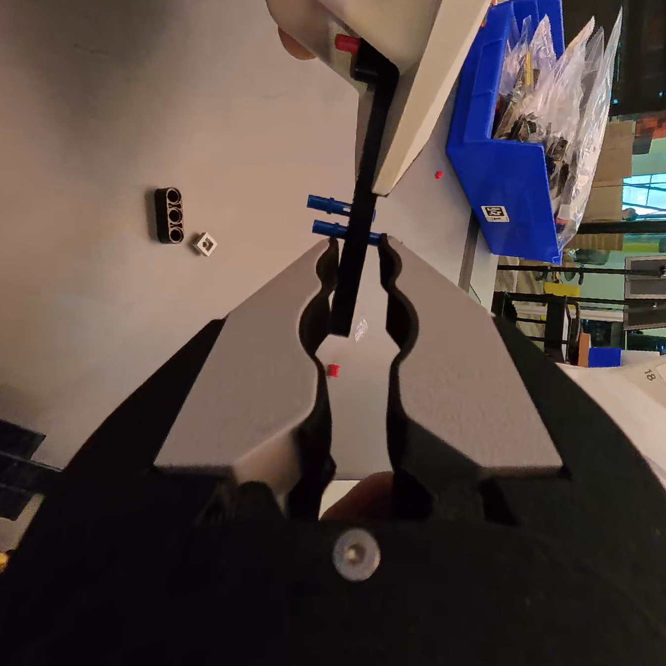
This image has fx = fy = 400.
So how far away from us is the point at (255, 70) in this picture? -> I'd say 0.195 m.
State how much farther from the camera the point at (602, 375) is than the point at (407, 103). -> By about 0.176 m.
Which sits closer to the camera, the point at (4, 554) or the point at (481, 400), in this frame? -> That's the point at (481, 400).
how far away is the point at (517, 432) from the camera in this shot -> I'd say 0.070 m.
Roughly how far is the point at (517, 432) from the point at (425, 397) in the actual scene? -> Best guess: 0.017 m.
